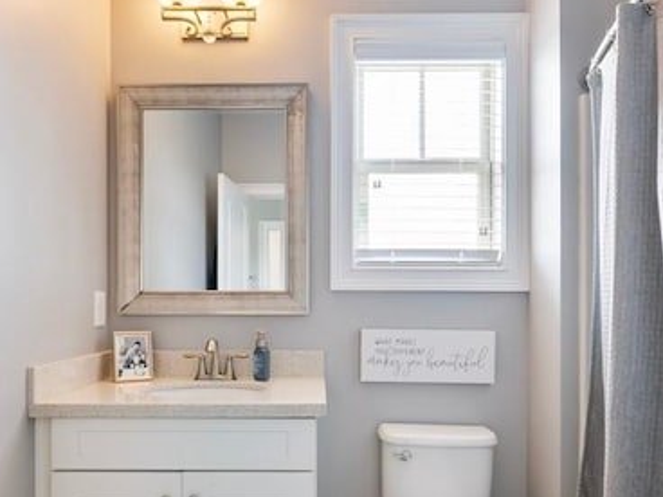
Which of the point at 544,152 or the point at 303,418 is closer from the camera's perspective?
the point at 303,418

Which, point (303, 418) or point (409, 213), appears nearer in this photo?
point (303, 418)

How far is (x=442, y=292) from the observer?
194 cm

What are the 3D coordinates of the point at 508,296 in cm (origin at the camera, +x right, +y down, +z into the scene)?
(67, 19, 194)

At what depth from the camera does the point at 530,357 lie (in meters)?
1.89

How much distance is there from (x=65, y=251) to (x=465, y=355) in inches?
56.3

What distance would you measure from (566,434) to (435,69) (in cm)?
140

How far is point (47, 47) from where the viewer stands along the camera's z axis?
1530 millimetres

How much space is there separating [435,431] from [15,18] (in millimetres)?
1751

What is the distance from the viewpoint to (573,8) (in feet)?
5.79

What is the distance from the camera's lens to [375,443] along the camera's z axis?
1.86 meters

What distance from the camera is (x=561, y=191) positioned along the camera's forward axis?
67.9 inches

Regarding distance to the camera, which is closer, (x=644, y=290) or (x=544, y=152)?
(x=644, y=290)

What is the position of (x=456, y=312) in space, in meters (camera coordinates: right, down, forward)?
(0.47, 0.25, 1.93)

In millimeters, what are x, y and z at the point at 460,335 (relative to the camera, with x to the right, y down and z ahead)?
(483, 338, 1905)

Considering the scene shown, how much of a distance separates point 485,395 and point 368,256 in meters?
0.69

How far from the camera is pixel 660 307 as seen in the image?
1139 mm

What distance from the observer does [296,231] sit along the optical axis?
1943 millimetres

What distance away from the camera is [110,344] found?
1.87 meters

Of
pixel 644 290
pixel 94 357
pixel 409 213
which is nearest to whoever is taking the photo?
pixel 644 290

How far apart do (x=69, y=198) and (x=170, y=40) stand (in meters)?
0.78

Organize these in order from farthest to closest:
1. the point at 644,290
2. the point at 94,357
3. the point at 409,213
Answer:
the point at 409,213 > the point at 94,357 > the point at 644,290

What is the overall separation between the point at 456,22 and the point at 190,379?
168 centimetres
